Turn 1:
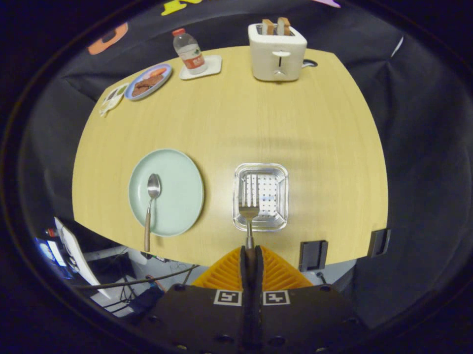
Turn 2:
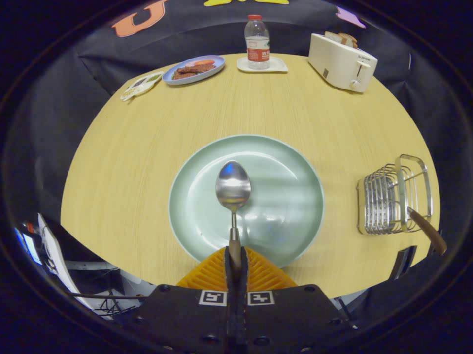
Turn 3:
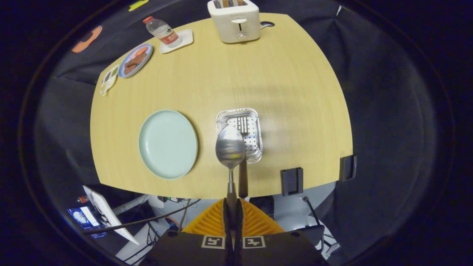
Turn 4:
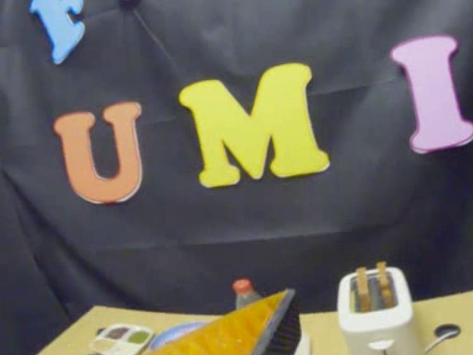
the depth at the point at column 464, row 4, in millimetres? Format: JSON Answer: {"answer_mm": 757}
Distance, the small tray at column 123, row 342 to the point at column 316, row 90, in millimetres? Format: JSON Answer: {"answer_mm": 900}
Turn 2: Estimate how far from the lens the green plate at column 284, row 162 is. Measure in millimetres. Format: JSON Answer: {"answer_mm": 220}
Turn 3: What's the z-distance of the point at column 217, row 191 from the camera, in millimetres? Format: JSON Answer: {"answer_mm": 339}
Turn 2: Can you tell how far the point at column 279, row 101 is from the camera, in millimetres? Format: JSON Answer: {"answer_mm": 284}
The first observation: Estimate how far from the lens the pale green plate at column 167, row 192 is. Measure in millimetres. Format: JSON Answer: {"answer_mm": 335}
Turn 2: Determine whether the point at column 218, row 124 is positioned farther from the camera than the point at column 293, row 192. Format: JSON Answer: {"answer": true}
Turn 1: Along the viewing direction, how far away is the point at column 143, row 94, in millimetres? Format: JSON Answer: {"answer_mm": 377}
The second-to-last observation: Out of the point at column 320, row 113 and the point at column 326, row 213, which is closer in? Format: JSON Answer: {"answer": "point at column 320, row 113"}
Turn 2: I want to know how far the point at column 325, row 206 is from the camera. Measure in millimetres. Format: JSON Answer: {"answer_mm": 203}
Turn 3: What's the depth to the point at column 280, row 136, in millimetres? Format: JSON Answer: {"answer_mm": 324}
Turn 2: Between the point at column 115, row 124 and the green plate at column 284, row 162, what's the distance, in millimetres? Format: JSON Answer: {"answer_mm": 468}
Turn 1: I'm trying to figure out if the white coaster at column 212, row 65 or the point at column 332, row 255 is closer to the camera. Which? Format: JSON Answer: {"answer": "point at column 332, row 255"}
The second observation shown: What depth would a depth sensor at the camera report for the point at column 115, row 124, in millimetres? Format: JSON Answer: {"answer_mm": 338}
